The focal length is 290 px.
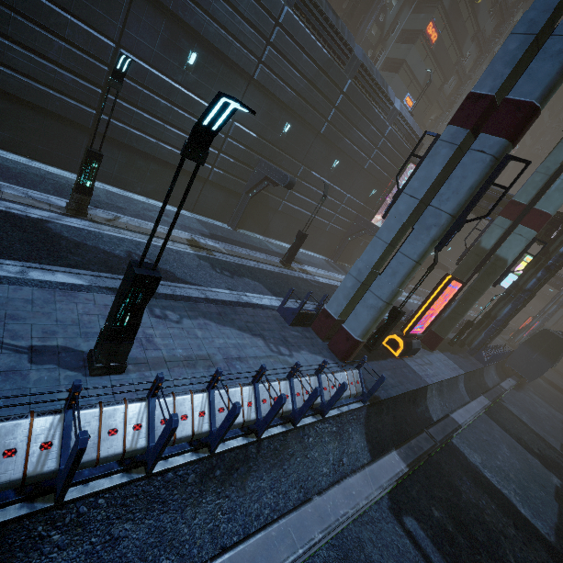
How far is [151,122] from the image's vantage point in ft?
47.5

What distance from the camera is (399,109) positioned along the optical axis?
2333 centimetres

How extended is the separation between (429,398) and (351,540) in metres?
9.43

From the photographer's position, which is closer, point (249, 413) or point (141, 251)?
point (249, 413)

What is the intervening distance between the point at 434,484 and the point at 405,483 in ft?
5.04

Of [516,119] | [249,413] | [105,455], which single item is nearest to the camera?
[105,455]

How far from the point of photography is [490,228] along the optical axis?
58.2 feet

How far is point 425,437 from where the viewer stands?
35.6 feet

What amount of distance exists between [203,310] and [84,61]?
11.7m

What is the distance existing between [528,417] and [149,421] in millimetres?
27455

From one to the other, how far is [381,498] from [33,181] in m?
16.3

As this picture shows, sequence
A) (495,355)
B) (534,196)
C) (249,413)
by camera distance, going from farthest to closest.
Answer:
(495,355)
(534,196)
(249,413)

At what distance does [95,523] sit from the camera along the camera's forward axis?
4.43m

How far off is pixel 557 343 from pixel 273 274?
89.3ft

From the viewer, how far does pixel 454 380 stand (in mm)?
17566

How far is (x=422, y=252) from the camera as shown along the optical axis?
10018 millimetres

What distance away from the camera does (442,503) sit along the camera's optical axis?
31.0 ft

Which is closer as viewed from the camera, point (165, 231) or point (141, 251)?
point (141, 251)

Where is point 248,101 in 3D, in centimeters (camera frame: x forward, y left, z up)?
(1653, 187, 1021)

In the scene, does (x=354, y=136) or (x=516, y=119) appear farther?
(x=354, y=136)

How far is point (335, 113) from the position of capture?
19714 millimetres

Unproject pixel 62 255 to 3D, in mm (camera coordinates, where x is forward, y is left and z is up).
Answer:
(8558, 6330, 749)

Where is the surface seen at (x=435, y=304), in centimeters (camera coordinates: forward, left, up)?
(1935, -1020, -151)
